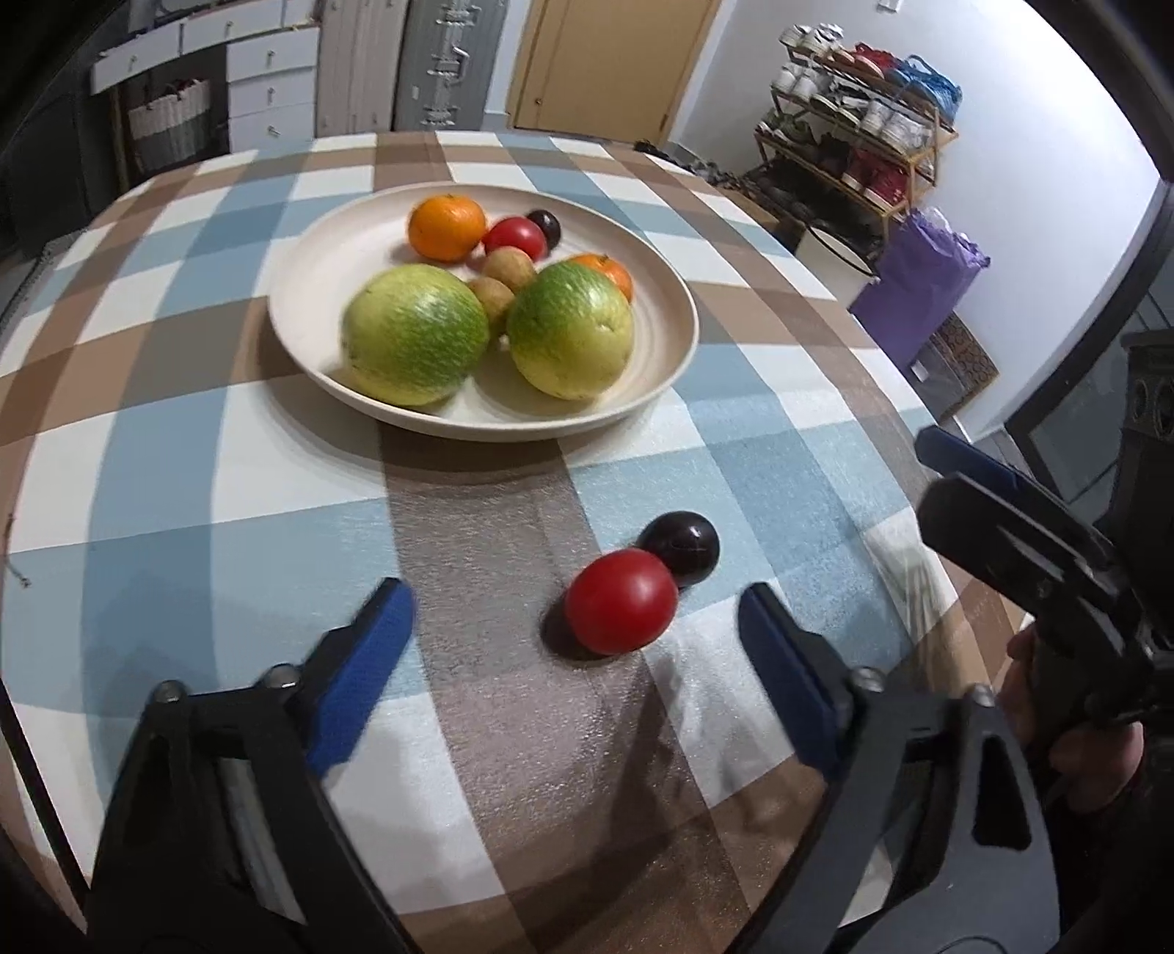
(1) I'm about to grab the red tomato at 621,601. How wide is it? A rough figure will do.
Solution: about 31 mm
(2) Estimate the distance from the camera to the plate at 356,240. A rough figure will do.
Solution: about 200 mm
